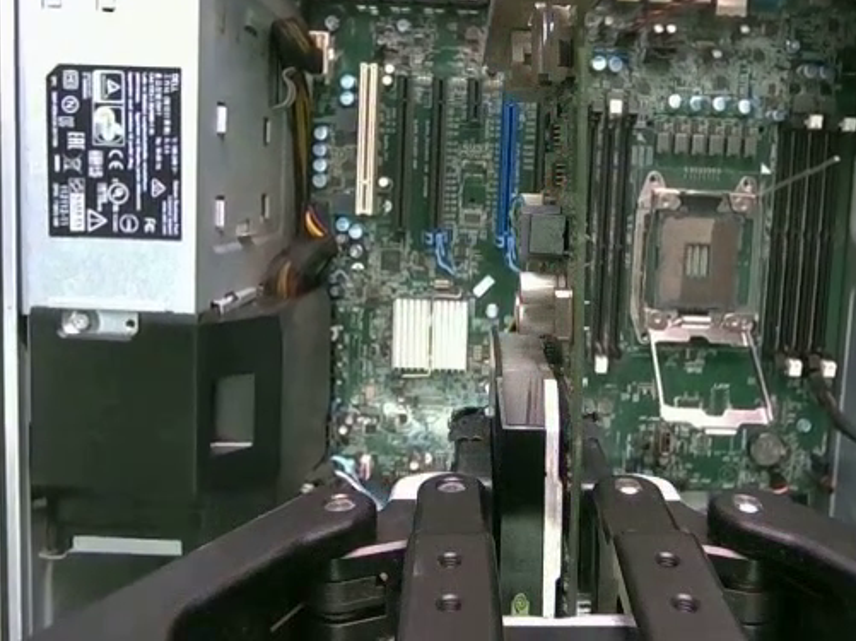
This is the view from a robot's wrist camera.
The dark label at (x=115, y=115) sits 249 millimeters from the camera.
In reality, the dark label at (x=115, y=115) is 49 millimeters wide.
